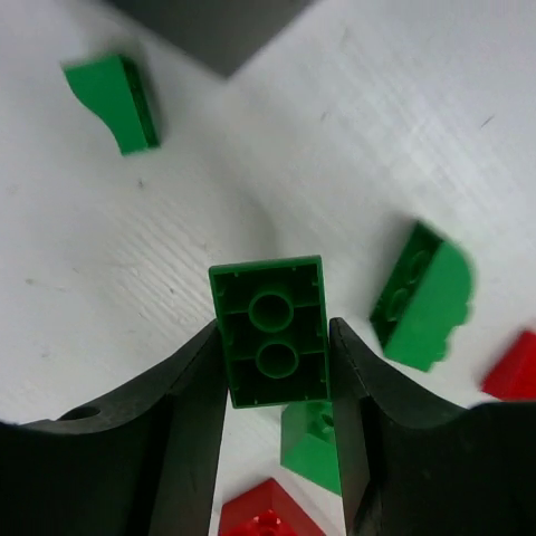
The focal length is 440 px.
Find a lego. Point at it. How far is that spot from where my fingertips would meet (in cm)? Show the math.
Where the fingertips would meet: pixel (280, 328), depth ≈ 14.9 cm
Lego: pixel (269, 304), depth ≈ 13.8 cm
Ahead = object depth - fingertip depth = 13.8 - 14.9 = -1.1 cm
Right of the fingertips ≈ -0.3 cm
Down from the fingertips ≈ -0.9 cm
Total distance = √(ahead² + right² + down²) = √((-1.1)² + (-0.3)² + (-0.9)²) = 1.5 cm
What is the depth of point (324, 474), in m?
0.174
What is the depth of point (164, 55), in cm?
15.2
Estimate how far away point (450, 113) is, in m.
0.160
